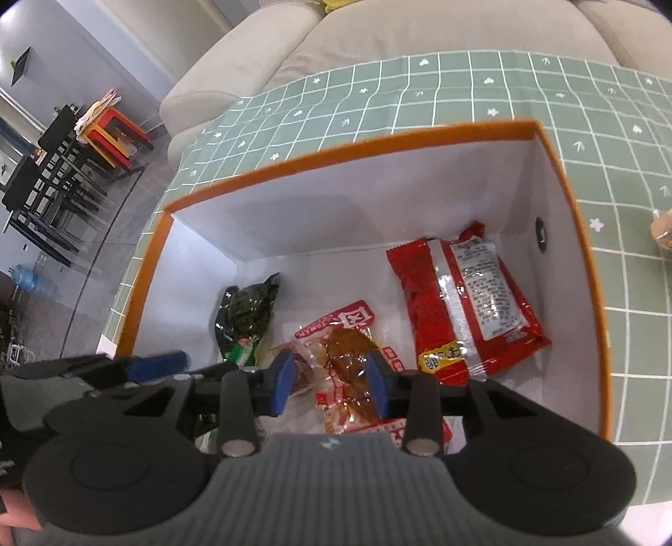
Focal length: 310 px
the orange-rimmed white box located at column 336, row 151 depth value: 178 millimeters.
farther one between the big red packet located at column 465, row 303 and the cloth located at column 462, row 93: The cloth.
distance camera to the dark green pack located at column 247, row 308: 262 millimeters.
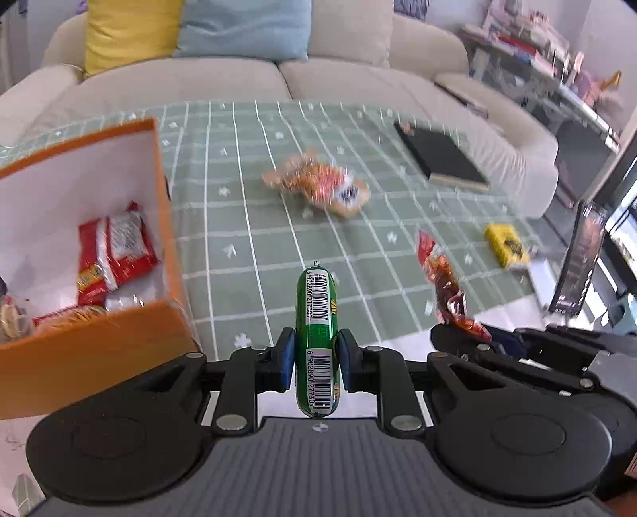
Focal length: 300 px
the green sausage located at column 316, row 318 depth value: 134 millimeters.
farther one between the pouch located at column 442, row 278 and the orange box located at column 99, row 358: The pouch.
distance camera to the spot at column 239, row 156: 400 millimeters.
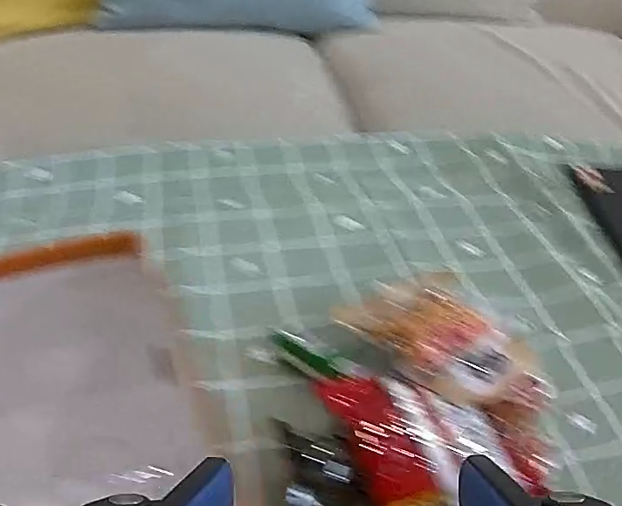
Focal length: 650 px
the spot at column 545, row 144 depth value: 709 millimeters.
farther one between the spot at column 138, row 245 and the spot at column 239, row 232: The spot at column 239, row 232.
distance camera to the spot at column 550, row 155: 684 millimeters.
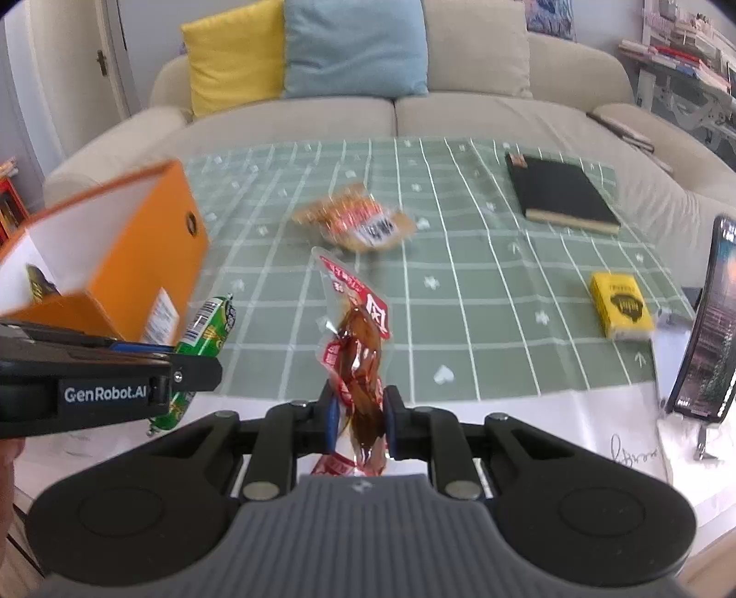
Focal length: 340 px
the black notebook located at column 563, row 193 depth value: 405 millimeters.
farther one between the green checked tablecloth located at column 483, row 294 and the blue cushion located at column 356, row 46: The blue cushion.
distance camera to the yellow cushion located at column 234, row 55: 843 millimeters.
